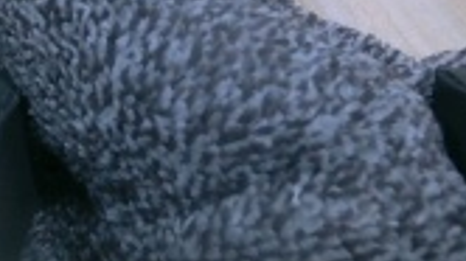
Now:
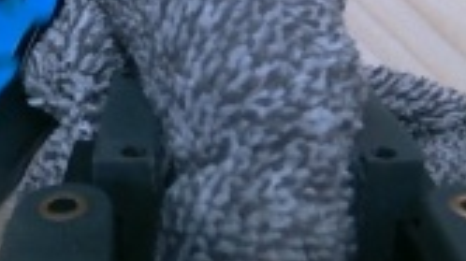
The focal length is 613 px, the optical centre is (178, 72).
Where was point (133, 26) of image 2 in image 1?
moved
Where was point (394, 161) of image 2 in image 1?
on the gripper
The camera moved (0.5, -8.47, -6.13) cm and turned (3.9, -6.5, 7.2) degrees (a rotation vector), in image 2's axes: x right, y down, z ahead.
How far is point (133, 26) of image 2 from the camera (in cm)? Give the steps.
Match in image 1: it moved, so can't triangulate
Estimated depth ≈ 8.8 cm
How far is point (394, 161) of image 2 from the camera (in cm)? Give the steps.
Match in image 1: it moves with the camera, so can't triangulate
Estimated depth ≈ 7.4 cm
